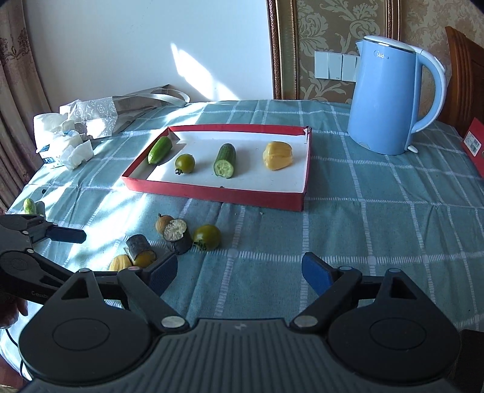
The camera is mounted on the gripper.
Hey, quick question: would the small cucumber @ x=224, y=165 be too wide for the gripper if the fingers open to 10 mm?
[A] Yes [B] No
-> [A] Yes
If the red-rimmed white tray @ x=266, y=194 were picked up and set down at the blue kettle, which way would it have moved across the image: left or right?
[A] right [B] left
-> [A] right
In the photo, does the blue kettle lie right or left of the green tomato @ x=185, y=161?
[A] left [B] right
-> [B] right
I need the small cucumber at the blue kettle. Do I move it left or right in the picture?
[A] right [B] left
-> [A] right
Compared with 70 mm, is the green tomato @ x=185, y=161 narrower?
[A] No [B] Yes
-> [B] Yes
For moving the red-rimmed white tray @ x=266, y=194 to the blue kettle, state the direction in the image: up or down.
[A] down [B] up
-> [B] up
